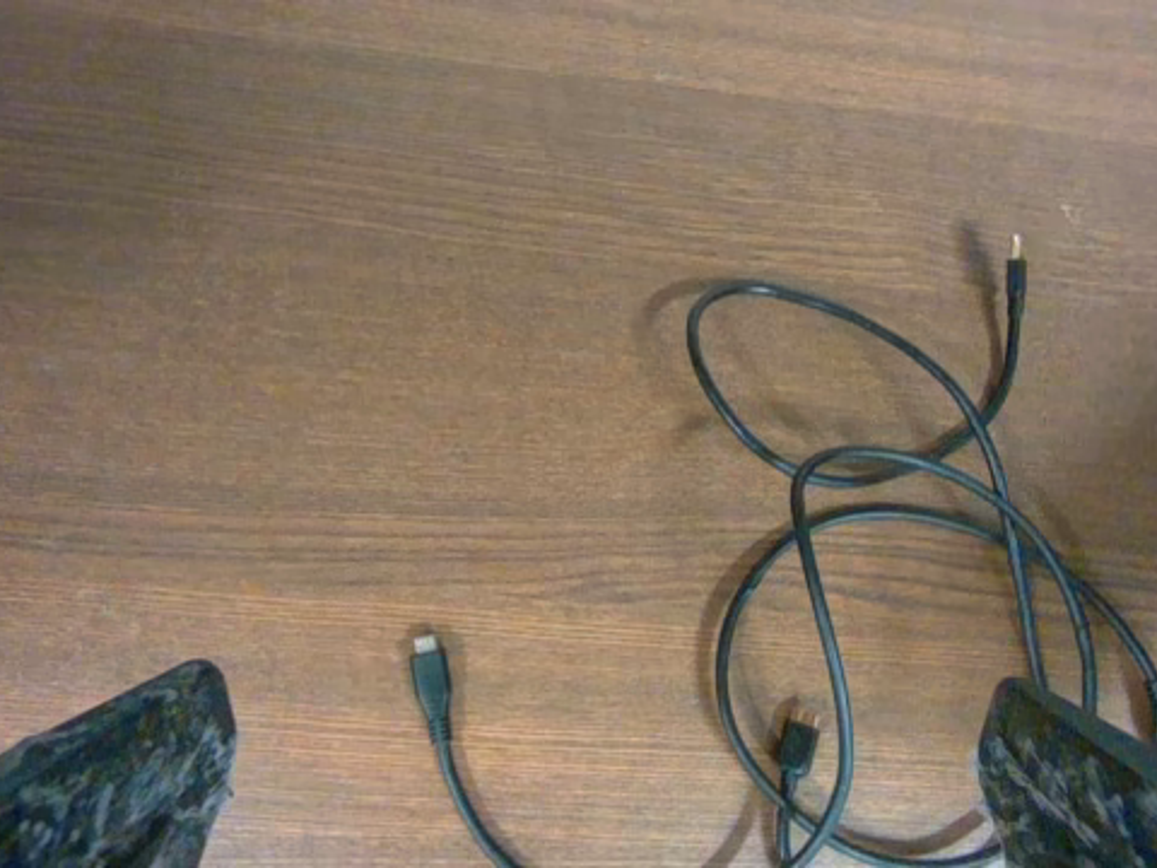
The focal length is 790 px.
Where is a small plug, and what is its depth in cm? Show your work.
Position in the image: (801, 726)
Endpoints: (788, 775), (807, 711)
Span in the image = sqrt((807 - 788)^2 + (775 - 711)^2) = 67 px
Actual span ≈ 2.9 cm
Depth = focal length * actual span / span in the image = 790 * 2.9 / 67 = 34.2 cm
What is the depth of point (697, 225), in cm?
40.7
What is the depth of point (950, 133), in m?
0.44
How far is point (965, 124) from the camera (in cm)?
44.0
